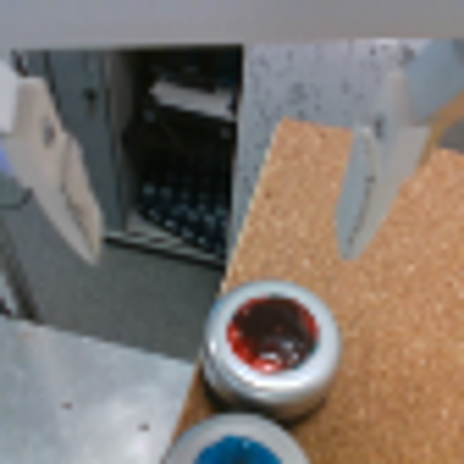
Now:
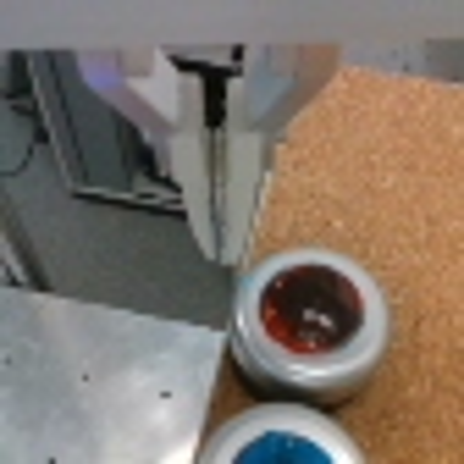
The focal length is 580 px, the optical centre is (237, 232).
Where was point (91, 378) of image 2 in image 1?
[72, 408]
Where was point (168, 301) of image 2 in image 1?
[154, 339]
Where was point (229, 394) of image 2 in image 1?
[198, 409]
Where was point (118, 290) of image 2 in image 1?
[105, 326]
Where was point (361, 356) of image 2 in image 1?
[314, 376]
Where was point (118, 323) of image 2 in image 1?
[103, 355]
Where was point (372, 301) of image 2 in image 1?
[327, 329]
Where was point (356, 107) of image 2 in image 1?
[329, 161]
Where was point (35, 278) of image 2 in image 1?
[26, 308]
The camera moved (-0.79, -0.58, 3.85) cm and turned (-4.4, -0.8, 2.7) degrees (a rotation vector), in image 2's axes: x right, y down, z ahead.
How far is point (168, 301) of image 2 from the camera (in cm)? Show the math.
Match in image 1: (154, 339)
Lens distortion: small
Without the rotation = (154, 339) rotated by (4.4, 0.8, -2.7) degrees = (167, 297)
Shift in y = 297 - 301 = -4 px, too small to triangulate
Depth by eye ≈ 179.7 cm
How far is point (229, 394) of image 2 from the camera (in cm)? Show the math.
Match in image 1: (198, 409)
Lens distortion: small
Without the rotation = (198, 409) rotated by (4.4, 0.8, -2.7) degrees = (214, 363)
Shift in y = 363 - 394 = -31 px
Pixels from centre = 363 - 232 = 131 px
Depth = (focal length × move down - pixels from centre × move ahead) / shift = (580 × (-0.58) - 131 × 3.85) / (-31) = (-336.4 - 504.35) / (-31) = -840.75 / (-31) = 27.1 cm
